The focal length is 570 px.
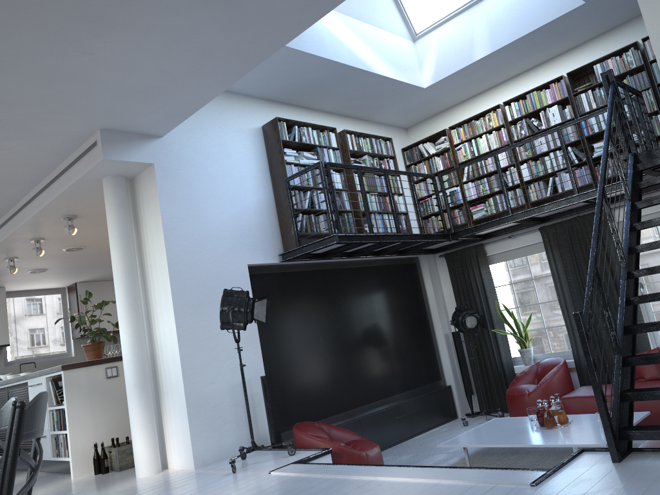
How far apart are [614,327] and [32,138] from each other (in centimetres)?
520

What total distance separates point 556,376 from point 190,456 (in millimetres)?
4282

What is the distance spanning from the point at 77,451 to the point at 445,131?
6.35 m

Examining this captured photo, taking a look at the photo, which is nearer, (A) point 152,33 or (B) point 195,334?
(A) point 152,33

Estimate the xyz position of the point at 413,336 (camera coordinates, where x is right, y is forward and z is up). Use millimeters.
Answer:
(1199, 8203, -1611)

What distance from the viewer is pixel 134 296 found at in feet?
18.9

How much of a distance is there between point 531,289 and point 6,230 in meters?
7.12

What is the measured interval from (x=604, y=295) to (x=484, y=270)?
181 inches

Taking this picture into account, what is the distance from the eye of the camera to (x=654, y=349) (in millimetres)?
6330

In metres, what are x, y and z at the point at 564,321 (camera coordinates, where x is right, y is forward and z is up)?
(3.06, 7.47, -1.26)

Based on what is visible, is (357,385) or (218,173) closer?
(218,173)

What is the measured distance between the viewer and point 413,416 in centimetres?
764

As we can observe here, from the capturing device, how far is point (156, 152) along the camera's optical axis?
5.90m

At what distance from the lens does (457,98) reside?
841 centimetres

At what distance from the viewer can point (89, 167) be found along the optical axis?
568 cm

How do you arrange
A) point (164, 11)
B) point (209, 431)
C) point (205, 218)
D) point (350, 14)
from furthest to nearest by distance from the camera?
point (350, 14), point (205, 218), point (209, 431), point (164, 11)

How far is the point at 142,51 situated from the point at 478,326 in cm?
597

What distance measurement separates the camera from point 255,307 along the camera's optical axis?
5.21m

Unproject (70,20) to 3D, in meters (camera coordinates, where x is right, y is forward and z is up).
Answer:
(-1.73, 3.80, 1.36)

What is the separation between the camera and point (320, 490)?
372cm

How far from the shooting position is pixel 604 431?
3.17 m

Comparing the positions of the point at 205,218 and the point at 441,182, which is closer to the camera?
the point at 205,218

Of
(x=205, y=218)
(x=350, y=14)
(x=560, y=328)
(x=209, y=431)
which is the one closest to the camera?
(x=209, y=431)
